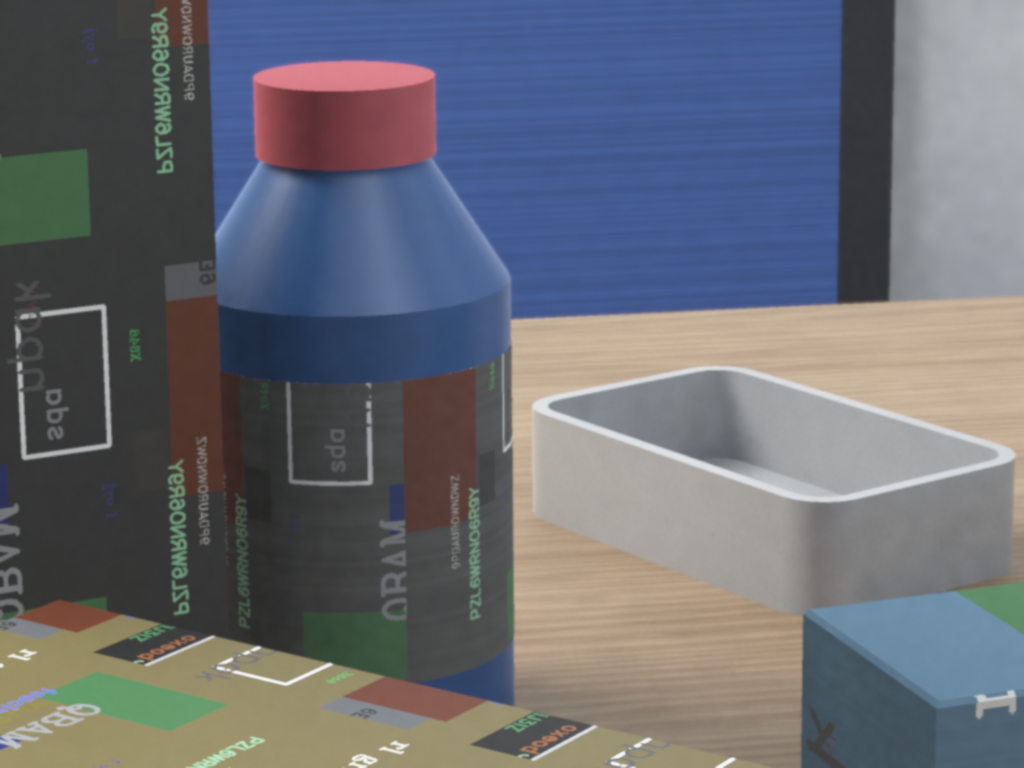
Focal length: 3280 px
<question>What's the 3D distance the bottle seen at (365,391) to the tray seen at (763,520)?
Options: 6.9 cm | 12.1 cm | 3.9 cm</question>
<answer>12.1 cm</answer>
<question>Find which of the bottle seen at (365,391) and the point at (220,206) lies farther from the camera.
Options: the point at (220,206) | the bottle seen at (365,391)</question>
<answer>the point at (220,206)</answer>
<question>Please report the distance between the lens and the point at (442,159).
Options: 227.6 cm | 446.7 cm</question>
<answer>227.6 cm</answer>
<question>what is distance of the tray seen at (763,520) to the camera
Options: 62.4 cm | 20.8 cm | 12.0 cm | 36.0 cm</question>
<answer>62.4 cm</answer>
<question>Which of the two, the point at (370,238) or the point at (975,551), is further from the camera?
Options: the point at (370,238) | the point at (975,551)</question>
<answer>the point at (975,551)</answer>
